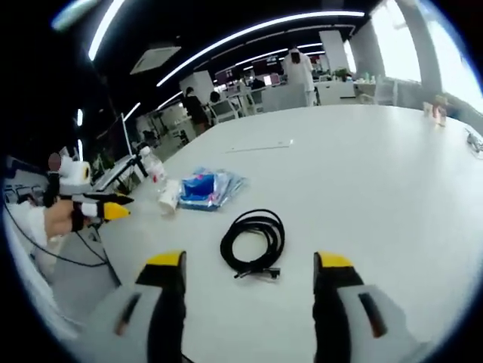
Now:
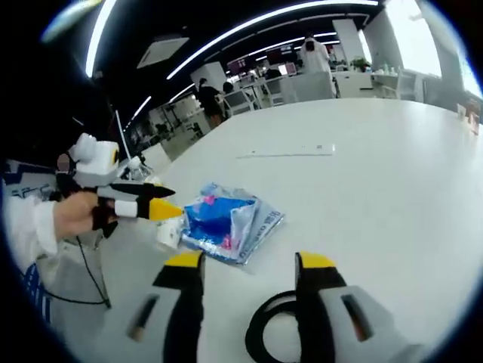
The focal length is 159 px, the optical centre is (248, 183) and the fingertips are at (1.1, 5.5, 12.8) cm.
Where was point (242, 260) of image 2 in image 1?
[219, 204]
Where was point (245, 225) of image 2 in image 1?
[223, 186]
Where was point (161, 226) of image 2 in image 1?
[165, 192]
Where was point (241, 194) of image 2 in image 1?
[222, 172]
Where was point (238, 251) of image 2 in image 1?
[218, 200]
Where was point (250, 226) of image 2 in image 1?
[226, 187]
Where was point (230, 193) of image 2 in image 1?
[214, 172]
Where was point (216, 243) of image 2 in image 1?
[203, 199]
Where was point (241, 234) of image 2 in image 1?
[220, 190]
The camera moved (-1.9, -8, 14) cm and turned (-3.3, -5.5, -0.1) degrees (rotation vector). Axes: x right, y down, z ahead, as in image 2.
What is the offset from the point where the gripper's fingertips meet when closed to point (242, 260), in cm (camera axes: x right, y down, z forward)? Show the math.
Same point in image 1: (219, 204)
Lens distortion: too large to triangulate
Estimated depth: about 19.6 cm
Right of the camera: about -0.7 cm
Down from the camera: about 10.3 cm
Offset = (right, down, depth) - fingertips = (-0.7, 10.3, 19.6) - (1.1, 5.5, 12.8) = (-1.8, 4.8, 6.8) cm
Would the fingertips close on that exact spot? no
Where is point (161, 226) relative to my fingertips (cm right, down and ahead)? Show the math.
Same point in image 1: (165, 192)
Lens distortion: too large to triangulate
Estimated depth: about 25.8 cm
Right of the camera: about -16.3 cm
Down from the camera: about 8.0 cm
Offset = (right, down, depth) - fingertips = (-16.3, 8.0, 25.8) - (1.1, 5.5, 12.8) = (-17.4, 2.5, 13.0) cm
Would the fingertips close on that exact spot? no
